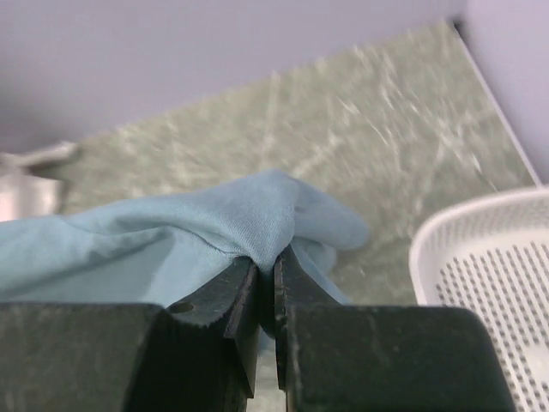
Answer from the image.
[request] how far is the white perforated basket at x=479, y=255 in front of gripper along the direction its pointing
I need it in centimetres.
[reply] 15.2
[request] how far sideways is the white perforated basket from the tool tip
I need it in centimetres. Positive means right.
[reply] 26.4
